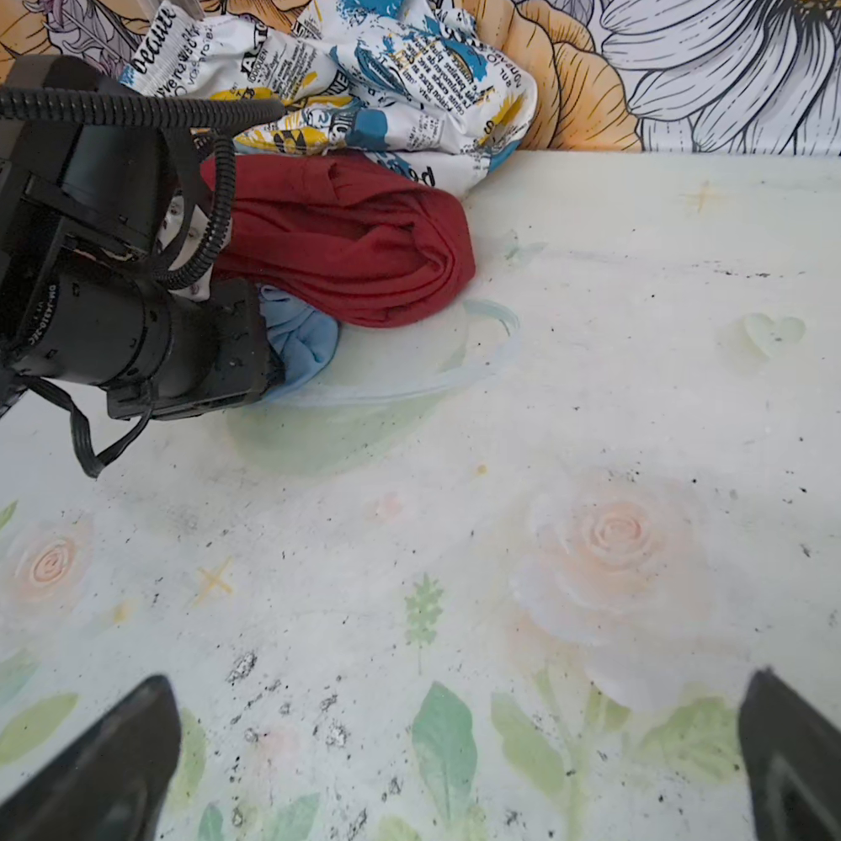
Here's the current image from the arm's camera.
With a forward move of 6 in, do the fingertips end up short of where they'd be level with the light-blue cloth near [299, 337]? Yes
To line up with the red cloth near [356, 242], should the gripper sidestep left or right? Left
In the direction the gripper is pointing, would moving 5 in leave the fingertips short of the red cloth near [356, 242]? Yes
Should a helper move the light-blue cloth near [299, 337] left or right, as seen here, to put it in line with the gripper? Right
